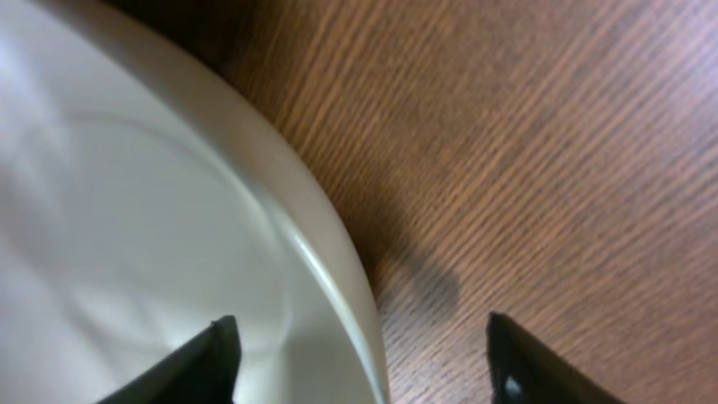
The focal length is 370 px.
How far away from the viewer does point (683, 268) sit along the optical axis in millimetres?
93

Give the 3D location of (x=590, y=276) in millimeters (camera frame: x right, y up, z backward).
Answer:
(63, -20, -99)

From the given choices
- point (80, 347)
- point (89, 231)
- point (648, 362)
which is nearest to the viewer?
point (648, 362)

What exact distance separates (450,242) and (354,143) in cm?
3.9

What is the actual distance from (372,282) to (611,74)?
8.2 cm

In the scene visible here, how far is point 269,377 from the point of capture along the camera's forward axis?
143 mm

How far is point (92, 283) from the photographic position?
14.5 cm

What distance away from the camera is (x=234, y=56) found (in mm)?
95

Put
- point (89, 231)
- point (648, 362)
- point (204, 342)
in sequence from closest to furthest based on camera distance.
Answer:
point (204, 342) → point (648, 362) → point (89, 231)

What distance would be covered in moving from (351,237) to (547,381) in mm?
63

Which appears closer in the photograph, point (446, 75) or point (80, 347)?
point (446, 75)

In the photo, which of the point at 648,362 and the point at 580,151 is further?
the point at 648,362

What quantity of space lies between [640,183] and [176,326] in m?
0.159

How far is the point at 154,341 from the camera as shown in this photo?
151mm

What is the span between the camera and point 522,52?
80 mm

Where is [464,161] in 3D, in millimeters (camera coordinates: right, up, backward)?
(27, 10, -93)

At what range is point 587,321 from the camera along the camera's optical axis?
106 mm

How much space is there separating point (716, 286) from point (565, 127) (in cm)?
5.8

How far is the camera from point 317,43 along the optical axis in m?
0.089

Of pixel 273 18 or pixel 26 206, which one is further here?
pixel 26 206

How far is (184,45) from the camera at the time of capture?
97 millimetres

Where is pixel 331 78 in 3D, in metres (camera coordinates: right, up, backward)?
(-0.007, 0.031, -0.092)

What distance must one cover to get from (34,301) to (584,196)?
0.707 ft
